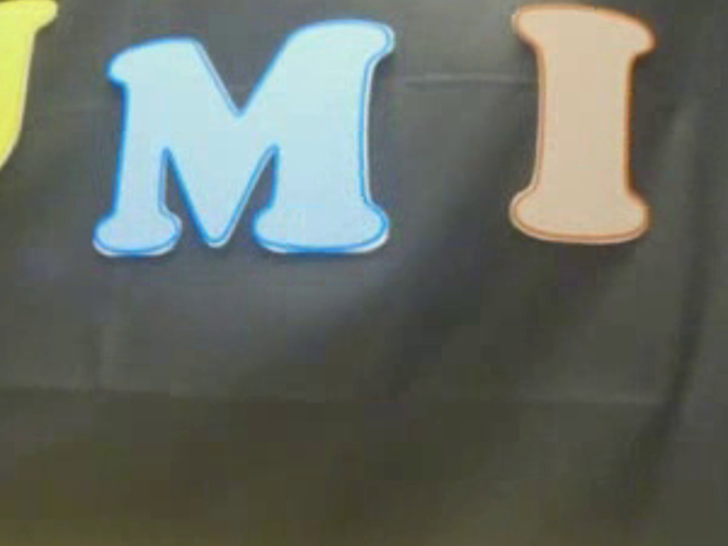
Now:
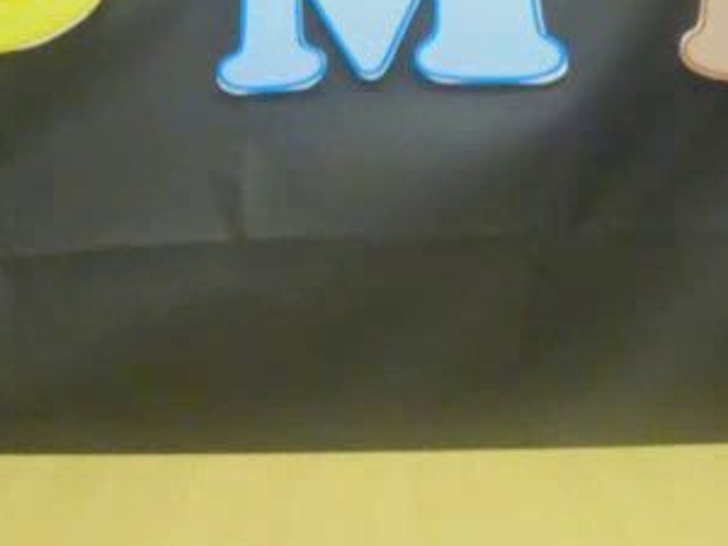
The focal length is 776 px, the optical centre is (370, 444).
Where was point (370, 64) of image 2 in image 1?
[216, 232]
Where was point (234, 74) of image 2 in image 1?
[106, 235]
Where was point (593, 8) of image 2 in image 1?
[423, 172]
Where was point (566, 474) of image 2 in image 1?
out of view
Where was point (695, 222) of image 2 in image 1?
[522, 387]
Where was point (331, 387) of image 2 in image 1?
[168, 529]
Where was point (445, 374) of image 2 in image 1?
[269, 527]
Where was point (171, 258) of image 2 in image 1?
[43, 399]
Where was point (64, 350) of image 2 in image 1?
out of view
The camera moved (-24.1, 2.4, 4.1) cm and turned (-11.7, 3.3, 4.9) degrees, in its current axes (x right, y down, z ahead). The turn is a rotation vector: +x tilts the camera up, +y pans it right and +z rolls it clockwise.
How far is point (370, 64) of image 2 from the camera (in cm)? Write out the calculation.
In image 1: (216, 232)
Lens distortion: too large to triangulate
Depth by eye ≈ 69.0 cm
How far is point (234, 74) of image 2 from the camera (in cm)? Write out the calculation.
In image 1: (106, 235)
Lens distortion: too large to triangulate
Depth by eye ≈ 69.9 cm
